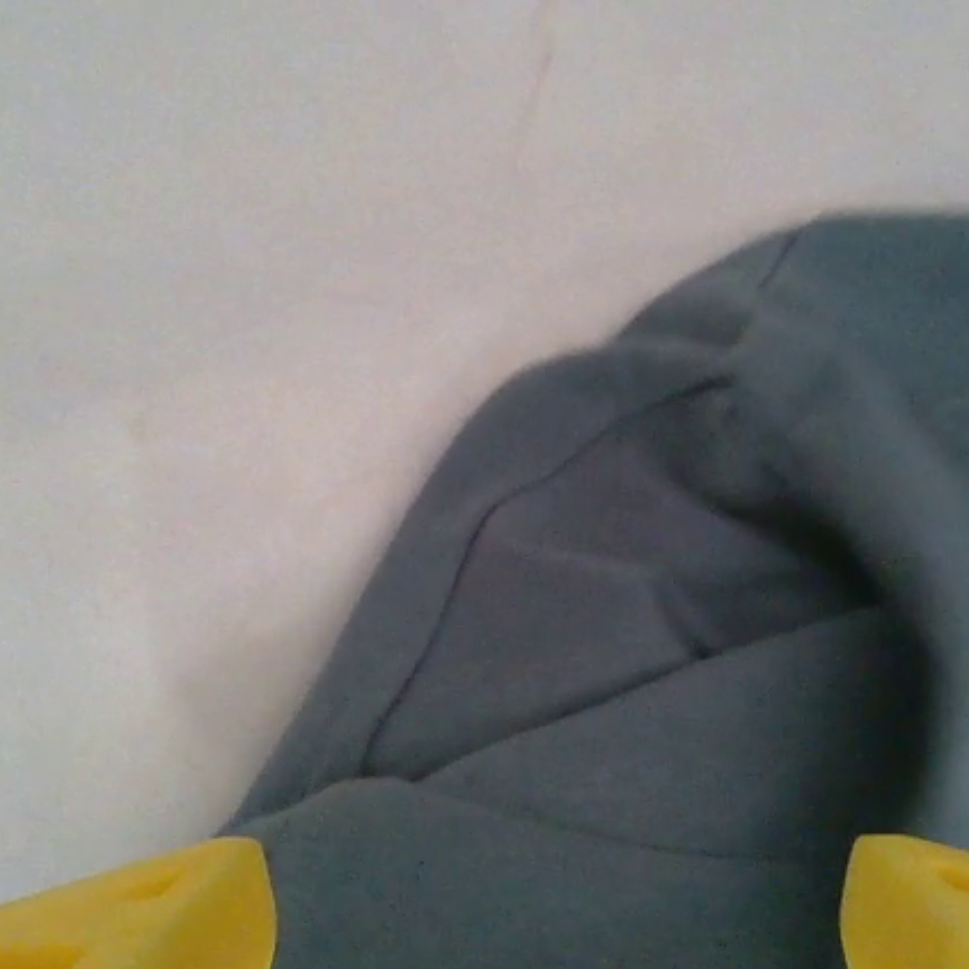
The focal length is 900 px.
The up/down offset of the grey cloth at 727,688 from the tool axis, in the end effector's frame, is 4 centimeters down.
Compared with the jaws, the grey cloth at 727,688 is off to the right.
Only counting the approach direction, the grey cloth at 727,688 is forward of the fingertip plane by 10 centimeters.
